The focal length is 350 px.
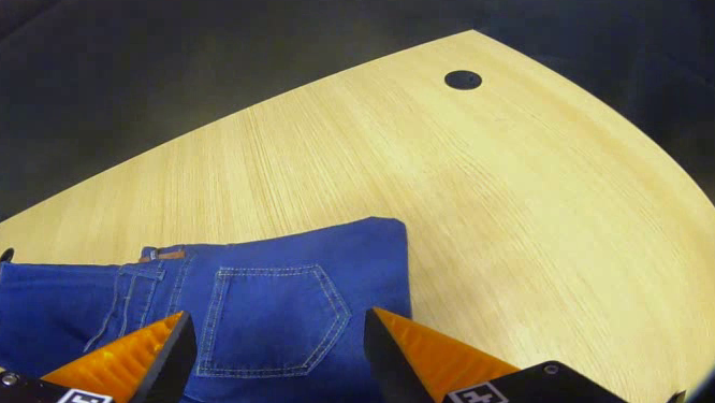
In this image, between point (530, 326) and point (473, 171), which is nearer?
point (530, 326)

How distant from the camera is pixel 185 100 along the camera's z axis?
441mm

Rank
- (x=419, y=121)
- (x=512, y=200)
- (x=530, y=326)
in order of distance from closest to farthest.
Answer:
(x=530, y=326) → (x=512, y=200) → (x=419, y=121)

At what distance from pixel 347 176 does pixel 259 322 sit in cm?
20.0

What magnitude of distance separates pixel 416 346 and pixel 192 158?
1.470 feet

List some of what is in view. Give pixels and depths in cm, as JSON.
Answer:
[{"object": "wooden table", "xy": [526, 207], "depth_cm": 30.3}, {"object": "blue jeans", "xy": [267, 315], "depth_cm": 25.3}]

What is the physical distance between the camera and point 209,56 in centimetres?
39.8

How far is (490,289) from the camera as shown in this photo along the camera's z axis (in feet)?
0.85

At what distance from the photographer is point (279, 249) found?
0.29 m

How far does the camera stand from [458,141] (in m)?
0.38

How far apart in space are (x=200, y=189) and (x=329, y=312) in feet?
0.89

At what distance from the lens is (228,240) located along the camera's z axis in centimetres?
35.0

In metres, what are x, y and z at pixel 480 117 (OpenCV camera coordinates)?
(0.156, -0.110, 0.395)

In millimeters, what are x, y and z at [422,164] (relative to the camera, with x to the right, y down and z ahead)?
(71, -43, 366)

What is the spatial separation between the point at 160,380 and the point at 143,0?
44.1cm

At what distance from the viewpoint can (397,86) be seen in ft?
1.52

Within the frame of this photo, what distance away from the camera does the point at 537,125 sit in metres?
0.36
